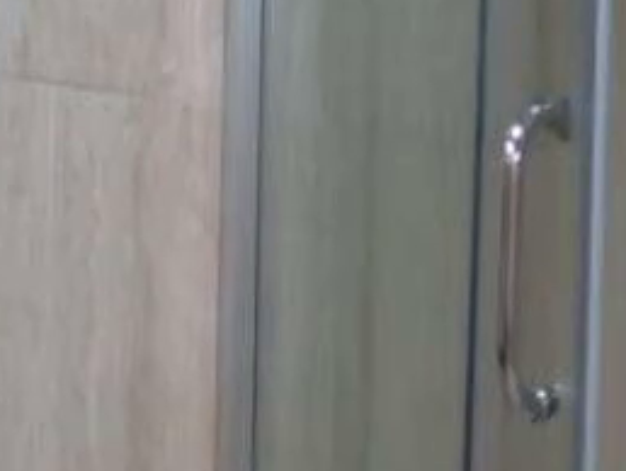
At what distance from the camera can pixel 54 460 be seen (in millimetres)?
809

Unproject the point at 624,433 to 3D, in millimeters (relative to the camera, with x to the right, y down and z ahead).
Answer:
(493, 233, 1204)

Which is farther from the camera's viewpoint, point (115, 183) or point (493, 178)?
point (115, 183)

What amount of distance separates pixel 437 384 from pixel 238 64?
0.40 meters

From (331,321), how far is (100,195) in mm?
267

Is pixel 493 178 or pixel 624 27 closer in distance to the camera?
pixel 493 178

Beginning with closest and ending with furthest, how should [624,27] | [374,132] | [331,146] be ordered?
[374,132] < [331,146] < [624,27]

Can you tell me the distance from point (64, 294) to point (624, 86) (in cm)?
84.2

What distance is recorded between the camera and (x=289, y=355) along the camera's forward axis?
0.81 meters

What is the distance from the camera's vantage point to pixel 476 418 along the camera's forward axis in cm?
55.0

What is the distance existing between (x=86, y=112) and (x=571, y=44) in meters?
0.50

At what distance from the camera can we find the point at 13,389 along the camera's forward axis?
791 mm

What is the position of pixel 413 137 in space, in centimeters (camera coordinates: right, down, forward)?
(8.1, -5.8, 62.8)

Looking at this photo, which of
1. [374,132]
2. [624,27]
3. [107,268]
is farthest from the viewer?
[624,27]

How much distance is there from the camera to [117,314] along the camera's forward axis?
83.7 centimetres

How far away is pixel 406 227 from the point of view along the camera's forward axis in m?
0.63

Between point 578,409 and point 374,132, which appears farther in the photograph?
point 374,132

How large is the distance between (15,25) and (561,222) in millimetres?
544

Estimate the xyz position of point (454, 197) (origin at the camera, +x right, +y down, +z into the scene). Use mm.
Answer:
(104, -20, 574)

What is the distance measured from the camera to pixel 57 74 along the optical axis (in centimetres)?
80.7

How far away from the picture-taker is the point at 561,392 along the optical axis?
0.52 m

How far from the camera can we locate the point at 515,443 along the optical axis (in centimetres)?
53.4

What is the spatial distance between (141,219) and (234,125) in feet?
0.41
